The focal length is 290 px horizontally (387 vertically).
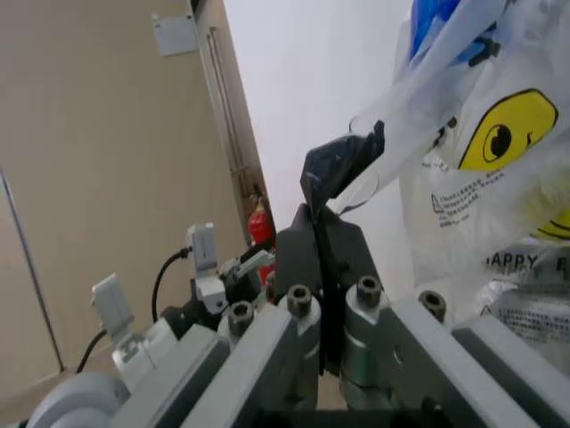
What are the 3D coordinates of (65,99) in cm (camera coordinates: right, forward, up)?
(-128.9, 170.4, 51.0)

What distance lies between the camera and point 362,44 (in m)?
0.560

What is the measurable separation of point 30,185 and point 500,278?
2.195 meters

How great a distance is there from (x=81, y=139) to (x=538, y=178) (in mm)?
2098

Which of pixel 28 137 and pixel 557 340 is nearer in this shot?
pixel 557 340

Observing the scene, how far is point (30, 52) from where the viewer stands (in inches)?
64.50

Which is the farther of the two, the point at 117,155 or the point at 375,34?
the point at 117,155

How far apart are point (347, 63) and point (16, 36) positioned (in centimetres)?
198.8

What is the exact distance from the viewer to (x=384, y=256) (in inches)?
24.87

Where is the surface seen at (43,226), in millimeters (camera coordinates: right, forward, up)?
(-1427, 1707, -60)

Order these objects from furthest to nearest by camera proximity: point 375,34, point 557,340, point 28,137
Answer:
point 28,137 → point 375,34 → point 557,340

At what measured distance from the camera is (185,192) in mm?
2008

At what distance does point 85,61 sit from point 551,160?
85.16 inches

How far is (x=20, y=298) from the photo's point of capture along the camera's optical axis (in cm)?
170.7

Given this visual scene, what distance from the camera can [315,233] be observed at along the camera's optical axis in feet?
0.416

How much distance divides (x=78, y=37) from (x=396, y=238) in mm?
2032

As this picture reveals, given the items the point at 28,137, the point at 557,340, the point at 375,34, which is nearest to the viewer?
the point at 557,340

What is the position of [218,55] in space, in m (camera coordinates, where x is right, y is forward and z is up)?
(-0.729, 3.341, 1.376)

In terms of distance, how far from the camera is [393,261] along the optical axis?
614 mm

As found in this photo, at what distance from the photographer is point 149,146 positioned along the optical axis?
1.898 metres

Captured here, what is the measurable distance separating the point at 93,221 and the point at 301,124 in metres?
1.627

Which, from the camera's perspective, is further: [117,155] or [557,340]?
[117,155]

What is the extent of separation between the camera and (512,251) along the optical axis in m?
0.374
